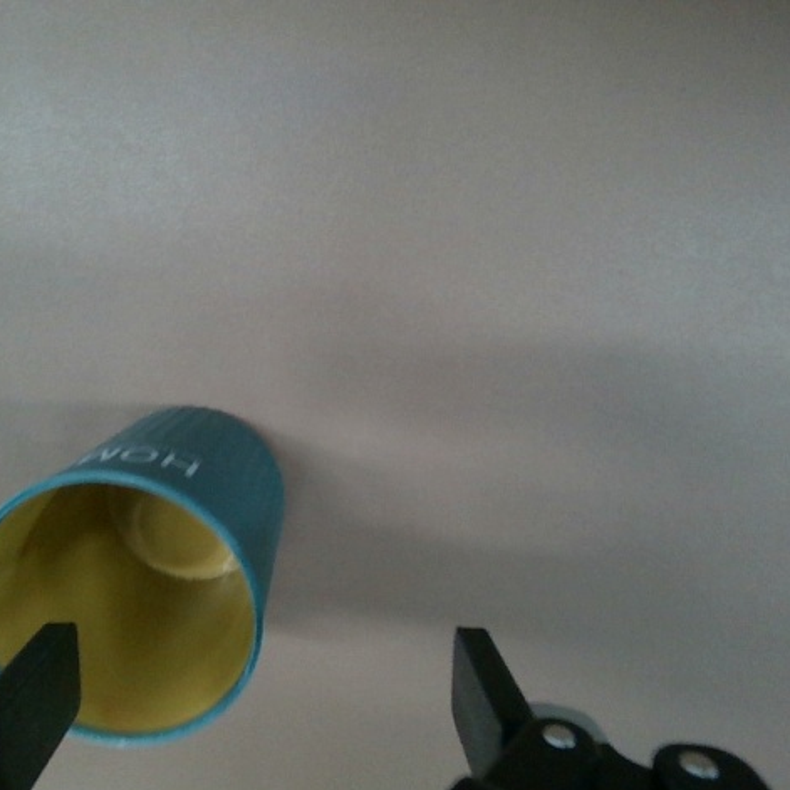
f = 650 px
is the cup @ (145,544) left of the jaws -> yes
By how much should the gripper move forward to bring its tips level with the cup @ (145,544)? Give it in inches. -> 4.0
